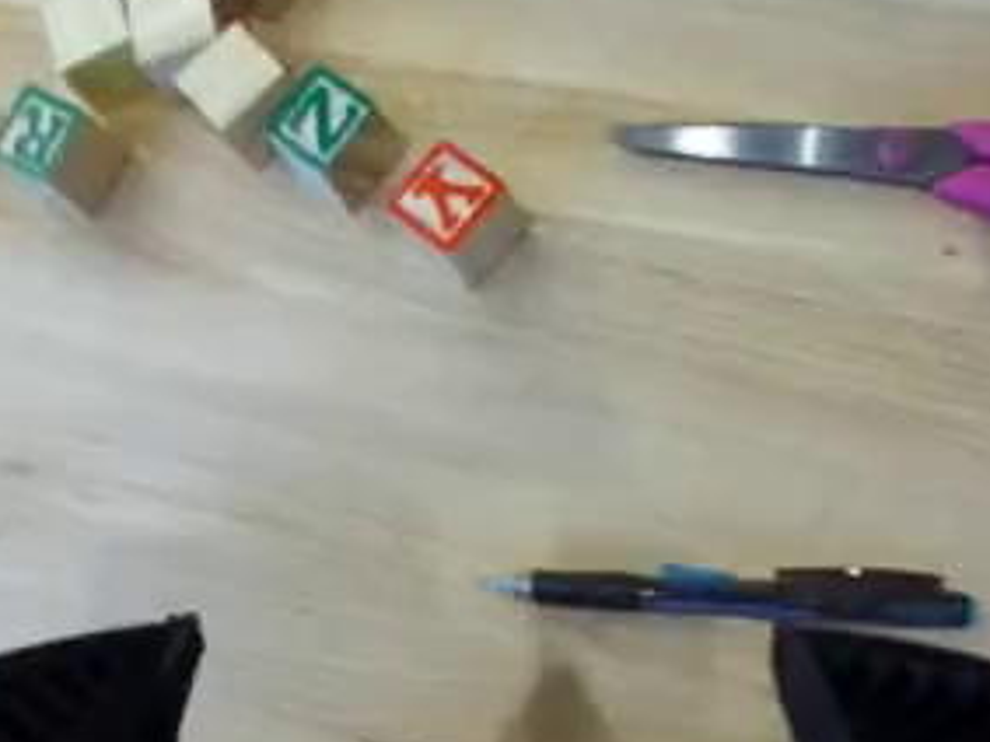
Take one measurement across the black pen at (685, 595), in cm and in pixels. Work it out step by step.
True span ≈ 13.8 cm
Edges: (505, 592), (974, 600)
Apparent span = sqrt((974 - 505)^2 + (600 - 592)^2) = 469 px
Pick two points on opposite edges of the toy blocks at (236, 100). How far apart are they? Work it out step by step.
True span ≈ 3.2 cm
Edges: (210, 126), (277, 60)
Apparent span = sqrt((277 - 210)^2 + (126 - 60)^2) = 94 px
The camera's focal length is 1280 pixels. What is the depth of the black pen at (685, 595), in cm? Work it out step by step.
Distance = focal length * true span / apparent span = 1280 * 13.8 / 469 = 37.7 cm
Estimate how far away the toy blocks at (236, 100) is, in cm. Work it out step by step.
Distance = focal length * true span / apparent span = 1280 * 3.2 / 94 = 43.6 cm
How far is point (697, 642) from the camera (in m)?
0.39
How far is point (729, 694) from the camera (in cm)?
38.3
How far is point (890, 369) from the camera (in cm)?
39.3
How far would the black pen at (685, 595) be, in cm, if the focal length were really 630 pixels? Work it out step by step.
Distance = focal length * true span / apparent span = 630 * 13.8 / 469 = 18.5 cm
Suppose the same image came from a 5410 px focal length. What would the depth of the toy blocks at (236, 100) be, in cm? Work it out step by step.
Distance = focal length * true span / apparent span = 5410 * 3.2 / 94 = 184.2 cm
